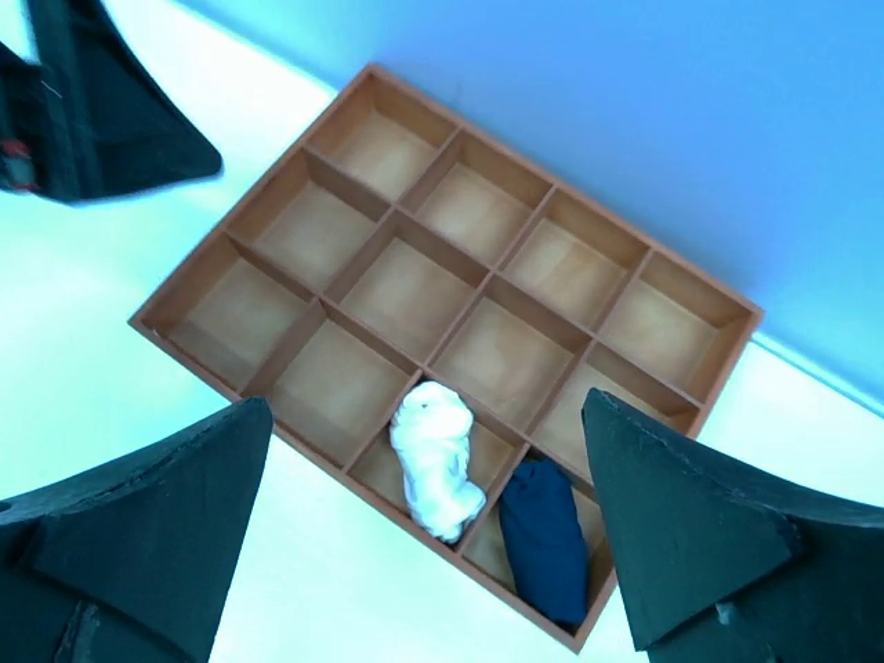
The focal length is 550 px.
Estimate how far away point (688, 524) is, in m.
0.09
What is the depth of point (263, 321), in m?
0.40
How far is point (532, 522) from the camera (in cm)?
33.4
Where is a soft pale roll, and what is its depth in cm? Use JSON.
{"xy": [435, 463], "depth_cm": 34.3}
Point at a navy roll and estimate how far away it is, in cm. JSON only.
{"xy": [546, 540], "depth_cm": 32.9}
